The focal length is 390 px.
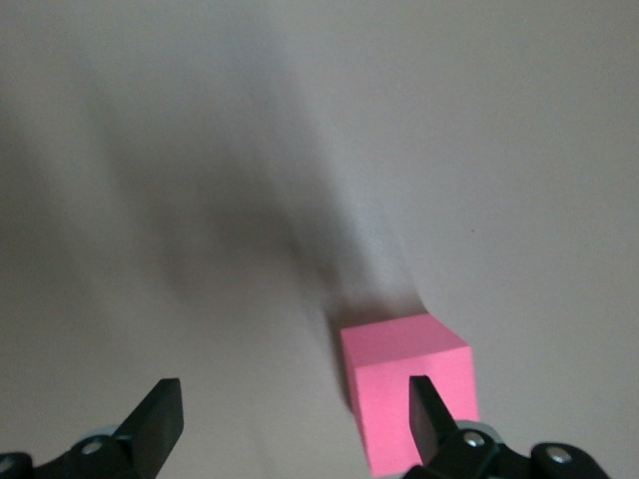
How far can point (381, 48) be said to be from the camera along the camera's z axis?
9.12 inches

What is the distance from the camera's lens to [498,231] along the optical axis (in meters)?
0.245

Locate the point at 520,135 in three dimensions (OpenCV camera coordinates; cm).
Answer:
(12.5, -6.7, 24.1)

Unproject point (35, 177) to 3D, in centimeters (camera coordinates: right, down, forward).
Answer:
(-16.9, -3.8, 22.6)

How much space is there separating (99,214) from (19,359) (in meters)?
0.103

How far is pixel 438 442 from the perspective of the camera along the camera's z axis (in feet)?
0.371

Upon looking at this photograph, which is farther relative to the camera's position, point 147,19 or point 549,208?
point 549,208

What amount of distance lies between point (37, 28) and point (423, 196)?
245 millimetres

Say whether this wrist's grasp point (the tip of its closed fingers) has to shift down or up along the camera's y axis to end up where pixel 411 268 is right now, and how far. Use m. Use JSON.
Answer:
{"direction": "up", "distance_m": 0.042}

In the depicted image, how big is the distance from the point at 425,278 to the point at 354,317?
0.051 meters

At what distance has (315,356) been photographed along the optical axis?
24.5cm

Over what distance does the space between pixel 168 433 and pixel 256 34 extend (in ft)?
0.694

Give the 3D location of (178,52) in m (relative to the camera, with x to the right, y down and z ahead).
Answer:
(-0.084, -0.111, 0.225)

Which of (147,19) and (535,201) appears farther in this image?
(535,201)

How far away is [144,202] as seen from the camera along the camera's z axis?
0.757ft

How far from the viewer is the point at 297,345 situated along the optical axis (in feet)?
0.800

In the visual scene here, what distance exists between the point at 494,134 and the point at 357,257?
0.378ft

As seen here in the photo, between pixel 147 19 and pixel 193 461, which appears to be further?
pixel 193 461

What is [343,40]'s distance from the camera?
0.230 meters

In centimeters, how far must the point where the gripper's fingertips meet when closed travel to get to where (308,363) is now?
8.3

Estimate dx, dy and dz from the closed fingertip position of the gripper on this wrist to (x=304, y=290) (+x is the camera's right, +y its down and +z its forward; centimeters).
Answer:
(0.0, -2.9, 7.7)

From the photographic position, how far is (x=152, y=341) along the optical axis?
23.8 centimetres

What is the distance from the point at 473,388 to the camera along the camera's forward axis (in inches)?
7.38

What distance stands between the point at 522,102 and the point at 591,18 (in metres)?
0.066

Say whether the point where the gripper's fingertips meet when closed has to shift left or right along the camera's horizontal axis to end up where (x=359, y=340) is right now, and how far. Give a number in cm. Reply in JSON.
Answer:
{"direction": "right", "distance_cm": 3.3}
